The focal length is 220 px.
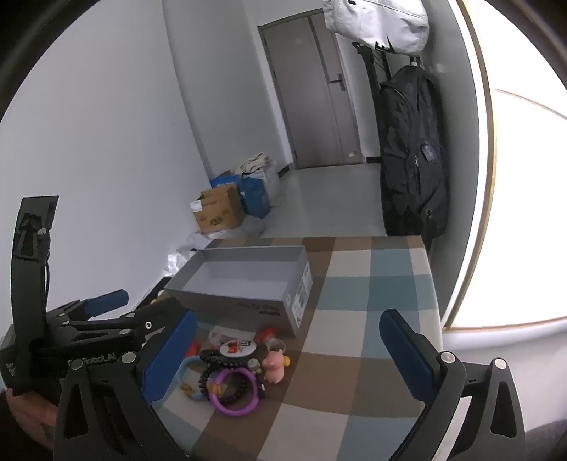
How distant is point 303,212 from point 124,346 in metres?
1.46

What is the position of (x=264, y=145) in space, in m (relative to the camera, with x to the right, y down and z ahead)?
(-0.254, -1.034, 2.067)

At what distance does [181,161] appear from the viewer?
3.761ft

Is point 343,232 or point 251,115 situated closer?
point 343,232

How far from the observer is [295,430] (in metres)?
0.14

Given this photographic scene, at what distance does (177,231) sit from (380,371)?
125.9 cm

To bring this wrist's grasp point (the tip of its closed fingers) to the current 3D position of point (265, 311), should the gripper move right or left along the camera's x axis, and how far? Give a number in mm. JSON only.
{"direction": "left", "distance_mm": 25}

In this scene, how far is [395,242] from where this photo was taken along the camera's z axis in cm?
32.8

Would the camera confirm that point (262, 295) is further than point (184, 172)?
No

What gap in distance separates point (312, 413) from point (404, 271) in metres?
0.21

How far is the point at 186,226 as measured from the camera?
1233mm

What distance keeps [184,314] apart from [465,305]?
1.789 feet

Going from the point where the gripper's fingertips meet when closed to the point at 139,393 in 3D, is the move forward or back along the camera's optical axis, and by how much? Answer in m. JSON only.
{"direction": "back", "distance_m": 0.087}

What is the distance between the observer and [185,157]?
117.4cm

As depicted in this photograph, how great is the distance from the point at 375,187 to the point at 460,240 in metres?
1.42

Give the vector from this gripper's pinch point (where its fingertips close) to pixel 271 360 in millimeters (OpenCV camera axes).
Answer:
(-18, 73, 62)

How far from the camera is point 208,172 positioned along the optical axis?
55.61 inches

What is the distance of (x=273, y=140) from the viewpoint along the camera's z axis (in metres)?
2.24

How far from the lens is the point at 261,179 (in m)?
1.52

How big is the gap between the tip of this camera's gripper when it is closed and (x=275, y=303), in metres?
0.08

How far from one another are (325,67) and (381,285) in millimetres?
2480

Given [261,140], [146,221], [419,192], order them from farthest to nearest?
[261,140] > [146,221] > [419,192]

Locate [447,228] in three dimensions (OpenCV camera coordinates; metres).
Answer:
(0.381, -0.044, 0.426)

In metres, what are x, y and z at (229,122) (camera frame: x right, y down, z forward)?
(-0.491, -1.028, 1.548)

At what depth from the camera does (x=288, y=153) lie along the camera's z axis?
2.49 meters

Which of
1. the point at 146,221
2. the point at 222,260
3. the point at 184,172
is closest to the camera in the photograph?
the point at 222,260

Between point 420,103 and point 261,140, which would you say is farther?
point 261,140
